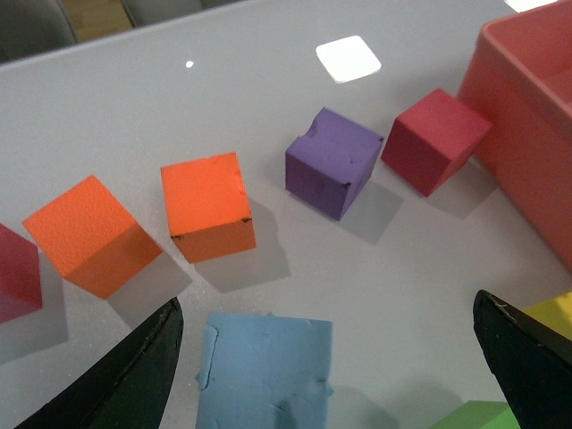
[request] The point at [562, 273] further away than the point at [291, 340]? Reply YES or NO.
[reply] YES
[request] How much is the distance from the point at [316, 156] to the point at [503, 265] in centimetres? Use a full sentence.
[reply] The actual distance between the point at [316, 156] and the point at [503, 265] is close to 19.1 cm.
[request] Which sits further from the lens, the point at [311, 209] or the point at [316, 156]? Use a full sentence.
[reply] When the point at [316, 156] and the point at [311, 209] are compared by camera distance, the farther is the point at [311, 209].
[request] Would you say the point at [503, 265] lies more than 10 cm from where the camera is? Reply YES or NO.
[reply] YES
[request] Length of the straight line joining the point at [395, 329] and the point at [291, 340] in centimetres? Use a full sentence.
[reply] A straight line from the point at [395, 329] to the point at [291, 340] would be 15.1 cm long.
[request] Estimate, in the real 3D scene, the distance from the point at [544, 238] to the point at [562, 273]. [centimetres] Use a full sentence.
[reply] Going straight from the point at [544, 238] to the point at [562, 273] covers 3.3 cm.
